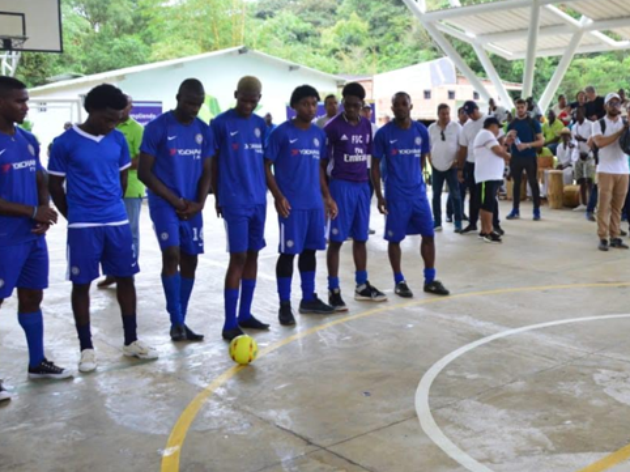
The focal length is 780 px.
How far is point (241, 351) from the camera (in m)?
5.328
